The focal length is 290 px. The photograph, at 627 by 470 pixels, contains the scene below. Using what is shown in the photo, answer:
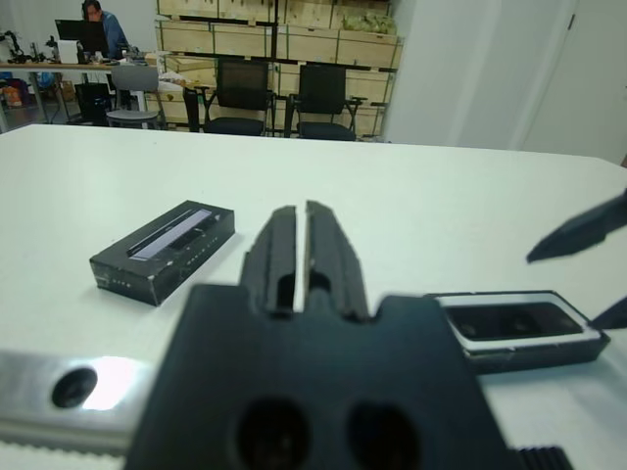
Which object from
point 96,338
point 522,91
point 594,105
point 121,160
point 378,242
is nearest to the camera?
point 96,338

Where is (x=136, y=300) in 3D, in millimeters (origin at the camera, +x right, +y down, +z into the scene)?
(-110, 44, 200)

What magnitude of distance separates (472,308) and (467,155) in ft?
1.786

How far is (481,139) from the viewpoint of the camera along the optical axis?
203.1 centimetres

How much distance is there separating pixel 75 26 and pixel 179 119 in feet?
5.048

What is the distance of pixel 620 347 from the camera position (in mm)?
194

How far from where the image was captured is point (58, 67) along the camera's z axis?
2164mm

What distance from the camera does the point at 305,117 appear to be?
2.098 meters

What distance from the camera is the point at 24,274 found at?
8.45 inches

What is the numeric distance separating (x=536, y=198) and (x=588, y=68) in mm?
1665

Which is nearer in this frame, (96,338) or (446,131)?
(96,338)

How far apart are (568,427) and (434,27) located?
2.342 m

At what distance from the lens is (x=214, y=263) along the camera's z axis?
0.243m

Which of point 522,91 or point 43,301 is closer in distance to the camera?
point 43,301

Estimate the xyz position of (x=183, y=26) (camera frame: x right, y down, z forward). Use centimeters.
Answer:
(-76.6, -142.9, 195.5)

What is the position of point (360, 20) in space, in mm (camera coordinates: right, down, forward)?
(443, -1504, 1997)

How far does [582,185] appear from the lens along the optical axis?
50.0 cm

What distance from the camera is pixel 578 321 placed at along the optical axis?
0.183 metres

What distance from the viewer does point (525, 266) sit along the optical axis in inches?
10.79

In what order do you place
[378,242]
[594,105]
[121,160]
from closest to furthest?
[378,242] → [121,160] → [594,105]

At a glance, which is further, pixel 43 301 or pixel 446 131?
pixel 446 131

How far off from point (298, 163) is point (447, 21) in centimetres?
203.5

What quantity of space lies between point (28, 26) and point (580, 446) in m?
4.369
